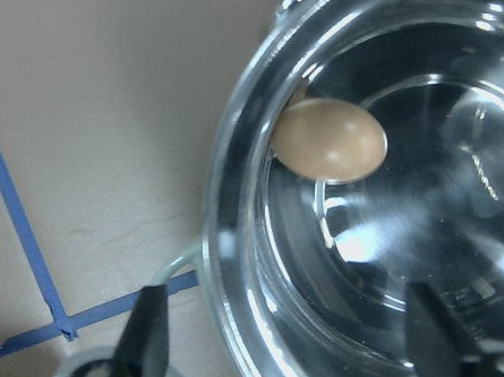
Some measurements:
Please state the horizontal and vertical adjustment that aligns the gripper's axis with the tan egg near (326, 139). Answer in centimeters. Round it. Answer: right by 3, then up by 4
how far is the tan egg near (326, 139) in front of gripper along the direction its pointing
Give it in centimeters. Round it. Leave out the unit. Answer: 10
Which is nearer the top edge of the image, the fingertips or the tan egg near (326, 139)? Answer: the tan egg near (326, 139)
